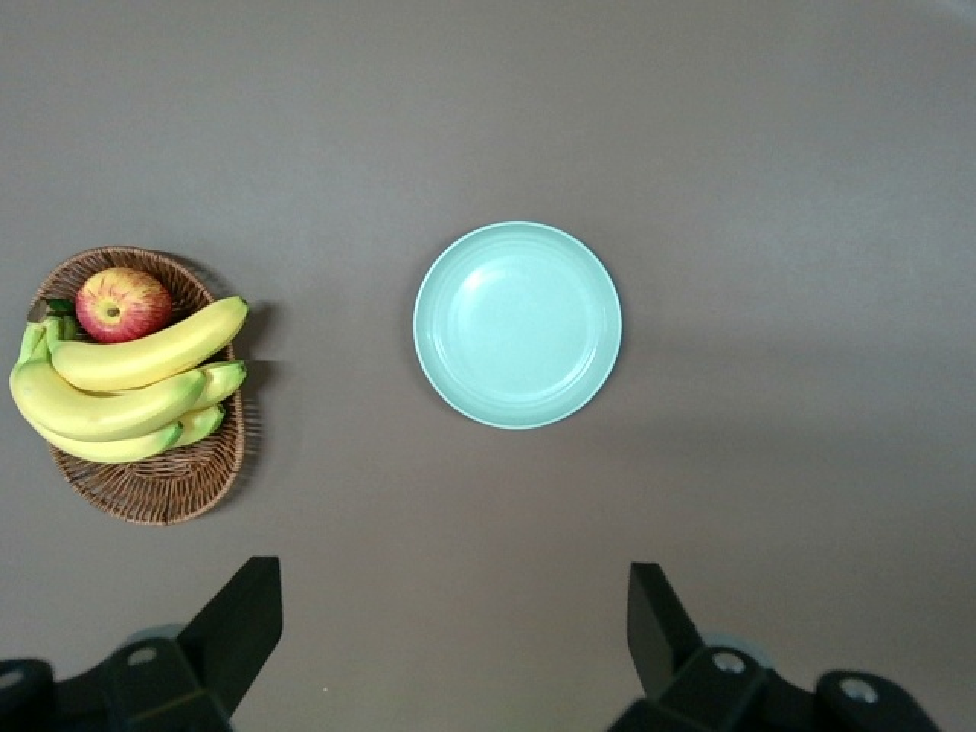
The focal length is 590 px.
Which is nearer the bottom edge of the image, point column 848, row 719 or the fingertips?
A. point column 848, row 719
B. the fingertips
A
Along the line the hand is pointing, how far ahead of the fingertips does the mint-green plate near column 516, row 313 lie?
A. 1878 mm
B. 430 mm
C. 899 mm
B
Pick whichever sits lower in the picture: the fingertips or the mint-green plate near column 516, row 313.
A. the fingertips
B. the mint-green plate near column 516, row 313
A
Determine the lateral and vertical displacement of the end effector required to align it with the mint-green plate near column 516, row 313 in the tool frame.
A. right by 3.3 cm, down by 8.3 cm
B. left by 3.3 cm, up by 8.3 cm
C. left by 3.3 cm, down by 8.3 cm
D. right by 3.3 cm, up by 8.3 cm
D
